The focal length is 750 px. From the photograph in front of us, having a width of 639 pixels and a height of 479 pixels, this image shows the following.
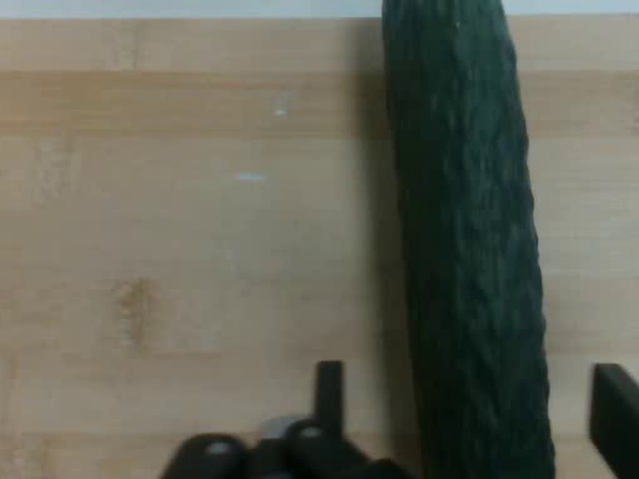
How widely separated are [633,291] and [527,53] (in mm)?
89

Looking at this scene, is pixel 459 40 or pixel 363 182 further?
pixel 363 182

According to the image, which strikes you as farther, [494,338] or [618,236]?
[618,236]

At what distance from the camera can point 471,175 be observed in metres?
0.199

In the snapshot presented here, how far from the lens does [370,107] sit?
25.9 cm

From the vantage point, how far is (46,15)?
0.291m

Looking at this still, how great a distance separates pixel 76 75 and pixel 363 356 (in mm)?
137

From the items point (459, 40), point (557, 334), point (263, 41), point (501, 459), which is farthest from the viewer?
point (263, 41)

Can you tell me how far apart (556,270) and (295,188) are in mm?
89

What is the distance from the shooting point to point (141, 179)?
0.254 meters

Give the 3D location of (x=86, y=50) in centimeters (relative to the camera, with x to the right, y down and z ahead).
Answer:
(-8.0, -6.5, 26.7)

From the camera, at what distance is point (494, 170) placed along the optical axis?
7.87 inches

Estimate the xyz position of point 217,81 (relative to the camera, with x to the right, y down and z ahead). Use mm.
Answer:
(-35, -54, 263)

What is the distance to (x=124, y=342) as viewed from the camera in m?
0.240

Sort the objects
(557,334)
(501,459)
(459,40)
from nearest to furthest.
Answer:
(501,459), (459,40), (557,334)

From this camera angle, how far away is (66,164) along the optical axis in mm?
256

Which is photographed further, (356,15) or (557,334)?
(356,15)

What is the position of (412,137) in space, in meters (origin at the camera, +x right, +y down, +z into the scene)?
(0.026, -0.029, 0.212)

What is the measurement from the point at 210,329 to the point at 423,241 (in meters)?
0.078

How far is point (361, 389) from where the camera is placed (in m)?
0.235

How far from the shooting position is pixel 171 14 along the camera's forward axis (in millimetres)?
289

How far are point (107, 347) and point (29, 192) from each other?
0.193ft

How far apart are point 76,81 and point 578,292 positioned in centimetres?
18.2
